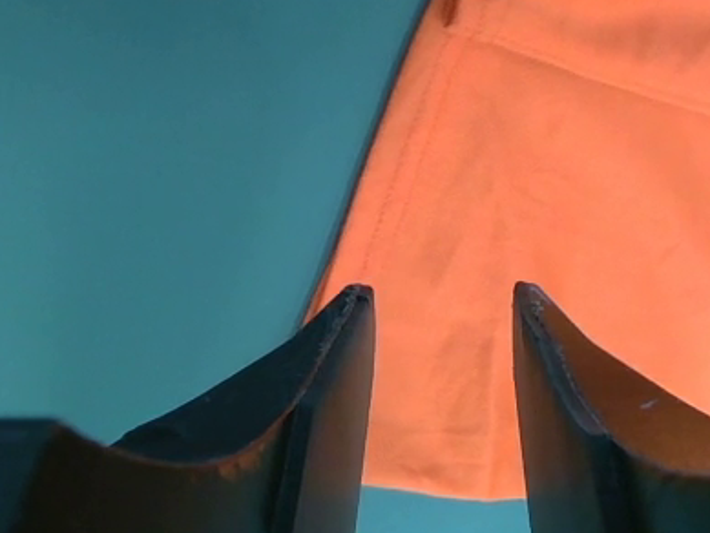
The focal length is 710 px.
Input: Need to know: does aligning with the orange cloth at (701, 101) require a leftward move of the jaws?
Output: no
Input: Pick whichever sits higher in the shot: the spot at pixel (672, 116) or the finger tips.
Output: the spot at pixel (672, 116)
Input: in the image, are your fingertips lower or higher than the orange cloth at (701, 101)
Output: lower
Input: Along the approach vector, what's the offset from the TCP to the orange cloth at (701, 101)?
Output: approx. 11 centimetres
